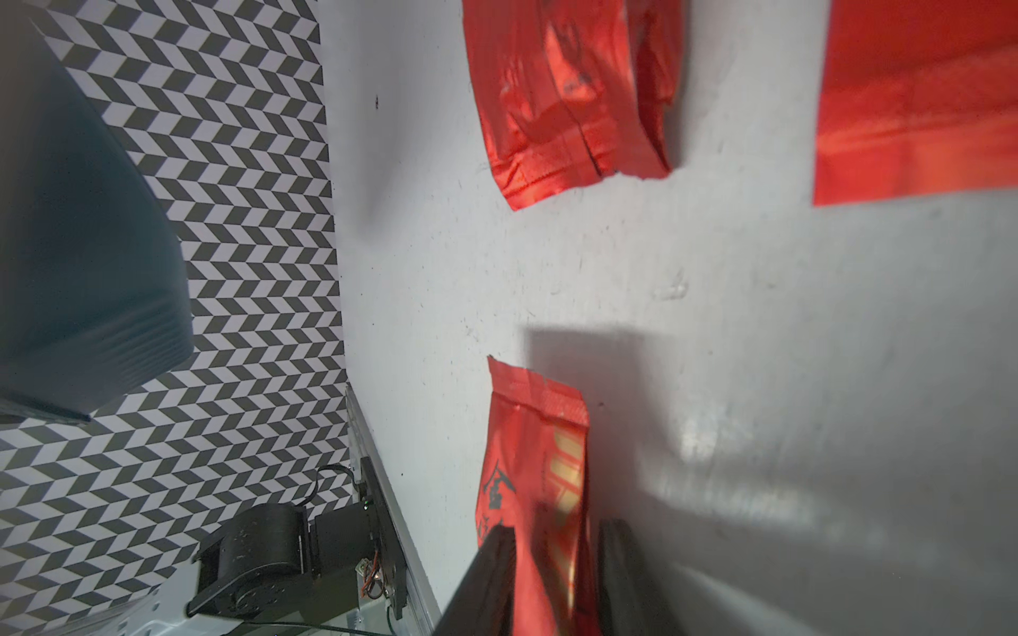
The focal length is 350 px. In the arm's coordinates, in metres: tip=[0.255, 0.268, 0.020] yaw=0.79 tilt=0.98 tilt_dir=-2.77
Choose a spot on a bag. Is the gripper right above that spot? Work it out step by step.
Bag: at (532, 493)
Going straight down, the gripper lands at: (588, 512)
Gap right in the picture ≈ 0.000 m
Gap up in the picture ≈ 0.013 m
Picture right, in the arm's axes = (cos(yaw), sin(yaw)) = (cos(0.79), sin(0.79)) = (0.704, 0.710)
Picture up, in the arm's axes = (-sin(yaw), cos(yaw)) = (-0.710, 0.704)
Move = gap right × picture right + gap up × picture up = 0.000 × (0.704, 0.710) + 0.013 × (-0.710, 0.704) = (-0.009, 0.009) m
New position = tip + move = (0.255, 0.268) + (-0.009, 0.009) = (0.246, 0.277) m
Distance to move = √((-0.009)² + 0.009²) = 0.013 m
Lined up (within 0.02 m)? 0.013 < 0.02, so yes
